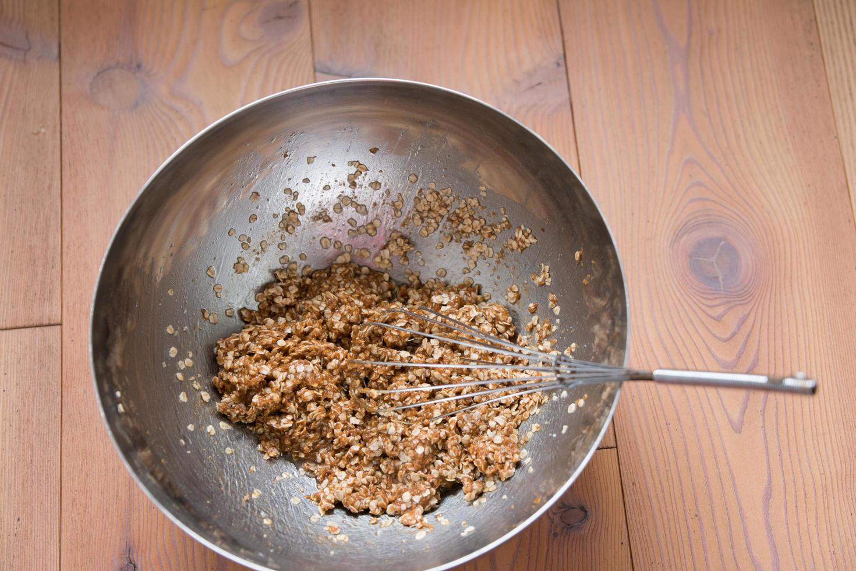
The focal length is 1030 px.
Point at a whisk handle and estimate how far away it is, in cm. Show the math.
Position in the image: (737, 381)
Edge pixels: (651, 374), (816, 386)
Apparent size = √((816 − 651)² + (386 − 374)²) = 165 px
Actual size ≈ 8.7 cm
Depth = focal length × actual size ÷ apparent size = 1030 × 8.7 ÷ 165 = 54.3 cm
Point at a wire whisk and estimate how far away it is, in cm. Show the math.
Position in the image: (546, 367)
Edge pixels: (354, 360), (817, 384)
Apparent size = √((817 − 354)² + (384 − 360)²) = 464 px
Actual size ≈ 28.4 cm
Depth = focal length × actual size ÷ apparent size = 1030 × 28.4 ÷ 464 = 63.0 cm
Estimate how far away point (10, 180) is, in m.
0.79
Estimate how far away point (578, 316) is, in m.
0.69
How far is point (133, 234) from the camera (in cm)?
66.2
